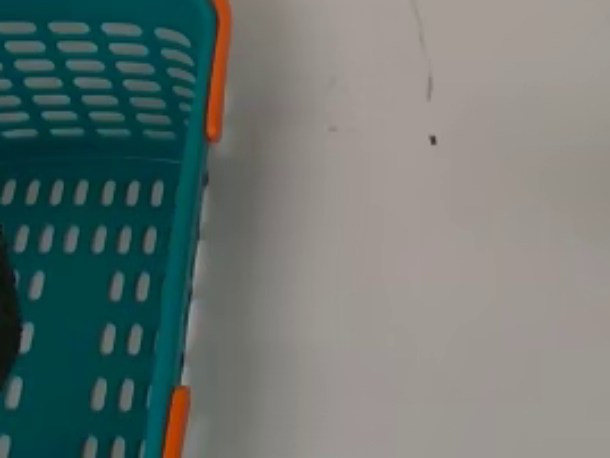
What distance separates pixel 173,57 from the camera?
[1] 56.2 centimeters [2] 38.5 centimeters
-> [1] 56.2 centimeters
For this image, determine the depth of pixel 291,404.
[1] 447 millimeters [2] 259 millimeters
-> [1] 447 millimeters
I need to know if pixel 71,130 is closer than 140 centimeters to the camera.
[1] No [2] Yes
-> [2] Yes
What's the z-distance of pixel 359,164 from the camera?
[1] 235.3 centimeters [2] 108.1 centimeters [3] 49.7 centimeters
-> [3] 49.7 centimeters
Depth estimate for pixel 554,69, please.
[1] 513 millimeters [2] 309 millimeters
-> [1] 513 millimeters
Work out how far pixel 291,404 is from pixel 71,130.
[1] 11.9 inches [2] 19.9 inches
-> [1] 11.9 inches
